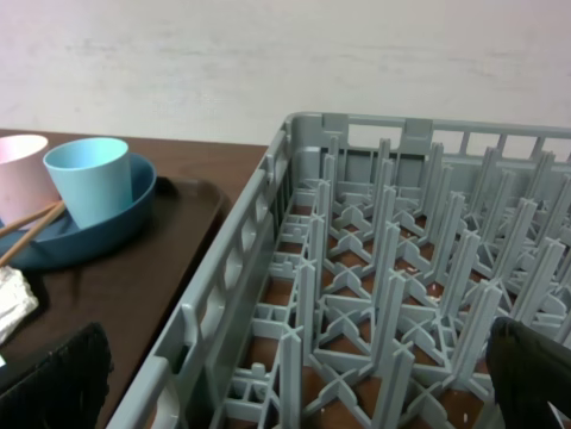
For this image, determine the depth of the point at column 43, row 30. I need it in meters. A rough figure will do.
Around 0.58 meters.
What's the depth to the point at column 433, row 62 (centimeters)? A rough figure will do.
Around 52 centimeters.
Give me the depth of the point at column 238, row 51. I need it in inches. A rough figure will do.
Around 22 inches.
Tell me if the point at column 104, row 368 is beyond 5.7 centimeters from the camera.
Yep.
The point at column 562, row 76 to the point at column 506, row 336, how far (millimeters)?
Around 565 millimeters.
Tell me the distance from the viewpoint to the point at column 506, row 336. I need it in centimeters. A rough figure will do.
Around 8 centimeters.
